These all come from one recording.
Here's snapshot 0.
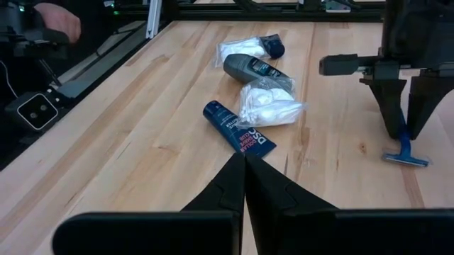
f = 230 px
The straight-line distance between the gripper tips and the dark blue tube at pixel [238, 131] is 0.179 metres.
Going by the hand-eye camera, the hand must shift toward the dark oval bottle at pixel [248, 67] up.
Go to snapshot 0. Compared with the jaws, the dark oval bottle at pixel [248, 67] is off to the right.
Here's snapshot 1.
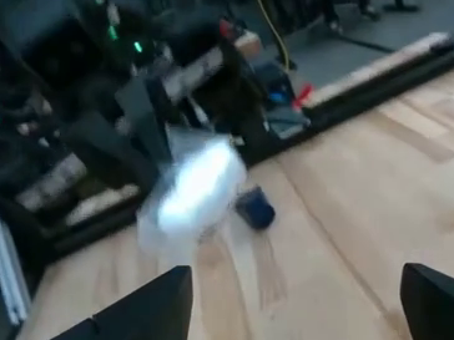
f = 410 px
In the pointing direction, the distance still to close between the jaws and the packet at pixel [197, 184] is 0.106 metres.
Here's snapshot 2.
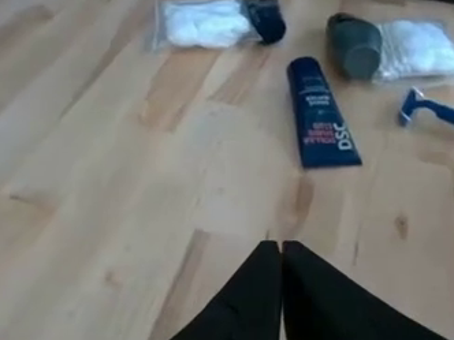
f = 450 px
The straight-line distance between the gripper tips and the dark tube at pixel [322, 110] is 0.250 metres.
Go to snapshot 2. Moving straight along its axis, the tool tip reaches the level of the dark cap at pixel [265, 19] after 0.357 metres.
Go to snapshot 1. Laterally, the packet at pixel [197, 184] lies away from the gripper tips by 0.046 metres left.
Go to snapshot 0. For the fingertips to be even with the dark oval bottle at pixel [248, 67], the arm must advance 0.269 metres.
